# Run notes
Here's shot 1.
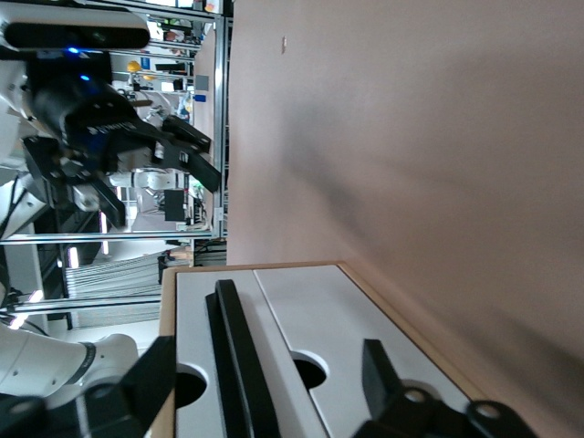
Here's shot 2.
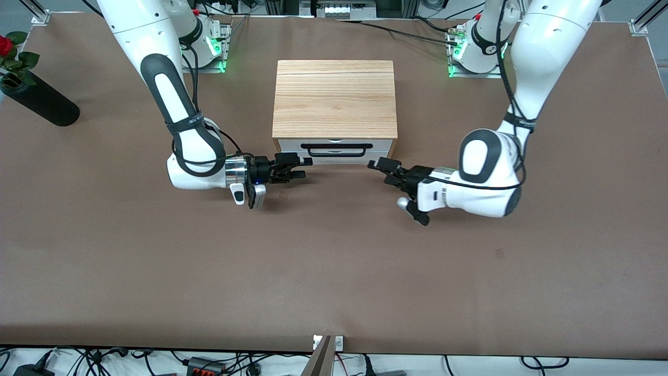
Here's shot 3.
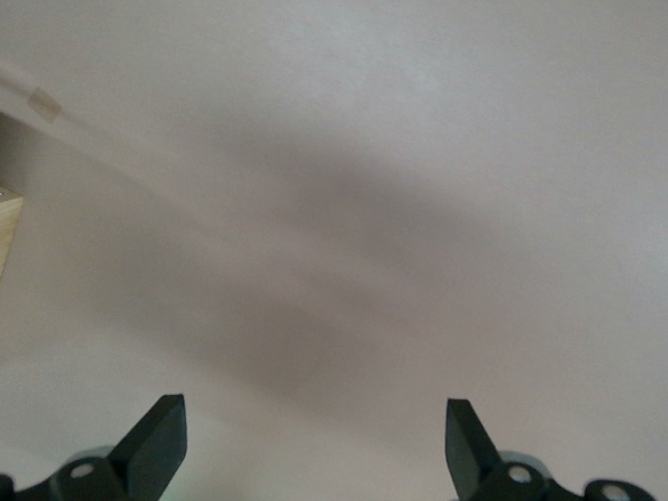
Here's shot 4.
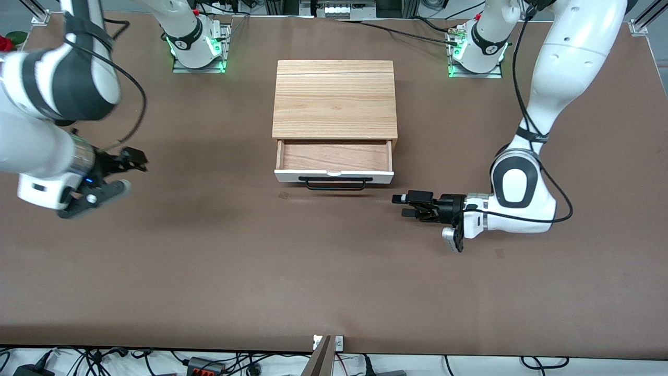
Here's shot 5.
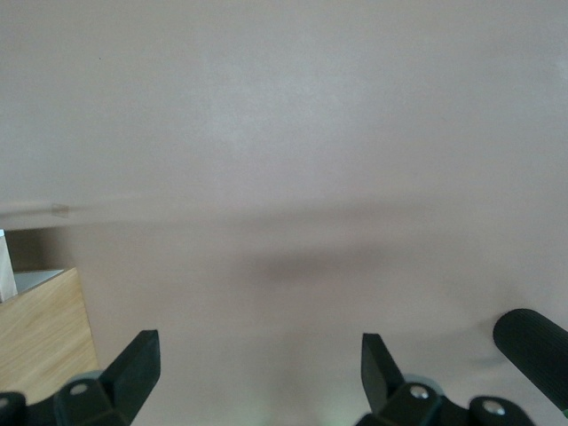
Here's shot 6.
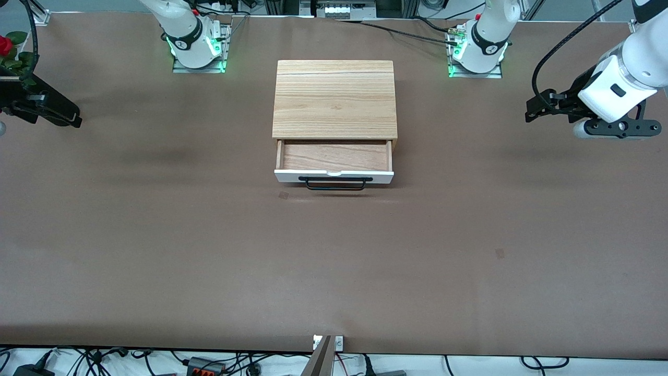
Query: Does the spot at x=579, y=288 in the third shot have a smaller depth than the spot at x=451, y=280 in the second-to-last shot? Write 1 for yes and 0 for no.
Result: 1
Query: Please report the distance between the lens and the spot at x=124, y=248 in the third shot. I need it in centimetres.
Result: 48.9
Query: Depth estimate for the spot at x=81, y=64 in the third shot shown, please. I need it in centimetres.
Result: 43.0
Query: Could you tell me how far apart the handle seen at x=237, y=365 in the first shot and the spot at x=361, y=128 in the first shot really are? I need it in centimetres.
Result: 27.1
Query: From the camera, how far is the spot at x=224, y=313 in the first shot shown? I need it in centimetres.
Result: 24.9
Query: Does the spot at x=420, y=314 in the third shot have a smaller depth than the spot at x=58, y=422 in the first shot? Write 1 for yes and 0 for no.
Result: 0
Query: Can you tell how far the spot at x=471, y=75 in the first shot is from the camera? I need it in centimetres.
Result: 23.4
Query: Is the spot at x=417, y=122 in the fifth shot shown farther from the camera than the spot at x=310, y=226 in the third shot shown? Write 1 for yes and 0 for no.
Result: 1
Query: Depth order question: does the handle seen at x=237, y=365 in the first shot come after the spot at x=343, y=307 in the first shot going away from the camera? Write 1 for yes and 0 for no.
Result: 0
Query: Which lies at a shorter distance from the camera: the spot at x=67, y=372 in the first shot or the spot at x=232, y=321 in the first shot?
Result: spot at x=232, y=321 in the first shot
